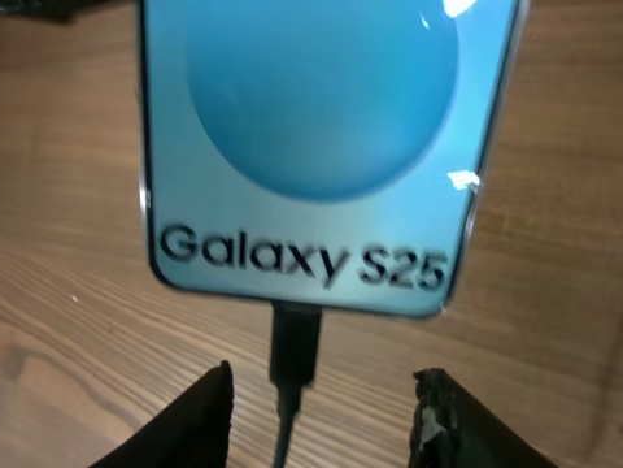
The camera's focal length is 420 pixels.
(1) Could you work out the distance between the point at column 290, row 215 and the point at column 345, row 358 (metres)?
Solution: 0.247 metres
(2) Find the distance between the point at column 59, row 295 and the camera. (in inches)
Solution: 19.2 inches
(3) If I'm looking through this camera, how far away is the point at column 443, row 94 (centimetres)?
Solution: 8.0 centimetres
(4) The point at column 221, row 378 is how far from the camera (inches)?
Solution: 3.4 inches
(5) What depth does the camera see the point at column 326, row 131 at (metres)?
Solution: 0.085 metres
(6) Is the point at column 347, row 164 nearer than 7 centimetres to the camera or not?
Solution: No
